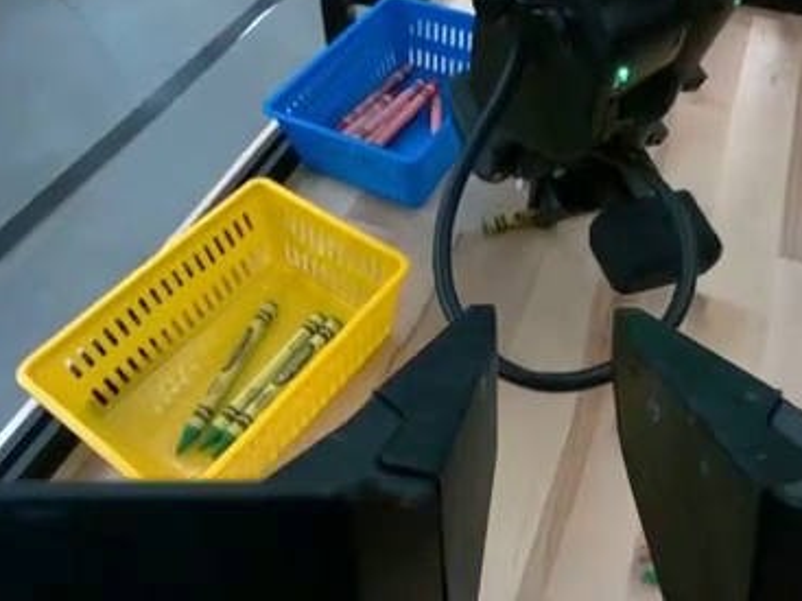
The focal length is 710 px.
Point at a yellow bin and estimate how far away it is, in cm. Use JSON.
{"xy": [121, 374], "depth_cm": 35.7}
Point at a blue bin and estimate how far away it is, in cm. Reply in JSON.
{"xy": [411, 31], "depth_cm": 53.2}
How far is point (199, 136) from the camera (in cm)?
176.8
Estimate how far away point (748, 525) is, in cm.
6.3
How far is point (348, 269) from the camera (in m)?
0.384
